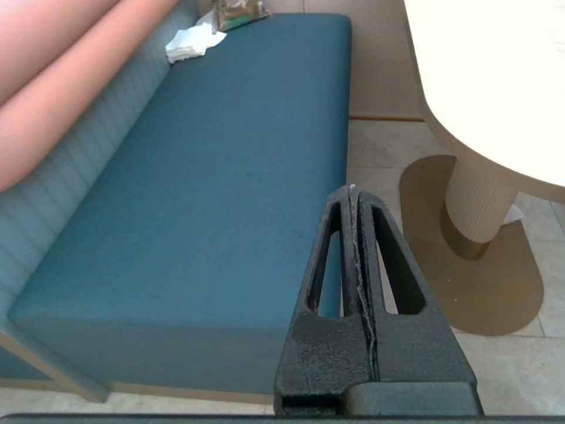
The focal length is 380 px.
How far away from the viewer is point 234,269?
632 mm

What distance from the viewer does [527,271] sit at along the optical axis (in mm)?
1167

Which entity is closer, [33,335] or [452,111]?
[452,111]

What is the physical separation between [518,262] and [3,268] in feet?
4.333

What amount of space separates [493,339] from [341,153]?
0.717 meters

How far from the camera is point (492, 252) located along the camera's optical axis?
1220mm

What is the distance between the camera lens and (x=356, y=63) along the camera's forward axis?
5.295 ft

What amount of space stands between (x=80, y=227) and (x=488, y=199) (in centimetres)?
96.5

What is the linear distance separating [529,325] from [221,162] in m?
0.993

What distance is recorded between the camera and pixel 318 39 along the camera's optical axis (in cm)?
123.2

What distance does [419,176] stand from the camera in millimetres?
1493

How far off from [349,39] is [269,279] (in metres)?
1.027

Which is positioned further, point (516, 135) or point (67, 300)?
point (67, 300)

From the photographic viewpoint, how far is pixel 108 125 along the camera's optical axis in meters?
0.887

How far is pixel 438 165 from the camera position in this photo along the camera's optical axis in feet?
5.001

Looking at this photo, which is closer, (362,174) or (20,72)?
(20,72)

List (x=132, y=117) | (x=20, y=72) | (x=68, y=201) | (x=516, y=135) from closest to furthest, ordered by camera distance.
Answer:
1. (x=516, y=135)
2. (x=20, y=72)
3. (x=68, y=201)
4. (x=132, y=117)

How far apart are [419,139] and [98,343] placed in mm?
1459

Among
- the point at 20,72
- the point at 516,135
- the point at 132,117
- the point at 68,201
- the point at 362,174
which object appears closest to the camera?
the point at 516,135

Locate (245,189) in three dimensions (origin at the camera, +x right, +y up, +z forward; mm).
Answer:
(-69, 43, 763)

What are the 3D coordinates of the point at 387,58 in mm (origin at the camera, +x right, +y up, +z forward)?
(440, 639, 1582)

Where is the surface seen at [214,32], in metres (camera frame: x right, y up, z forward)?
(-0.223, 0.600, 1.323)

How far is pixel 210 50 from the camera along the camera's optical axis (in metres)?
1.227
